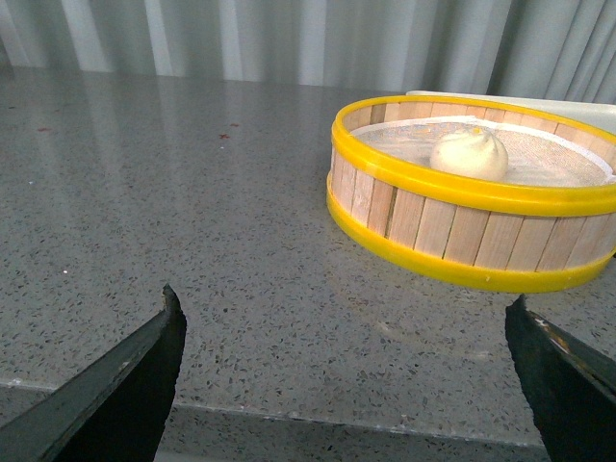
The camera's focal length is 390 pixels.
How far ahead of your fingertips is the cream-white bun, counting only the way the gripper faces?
194 mm
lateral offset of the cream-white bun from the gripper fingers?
113 mm right
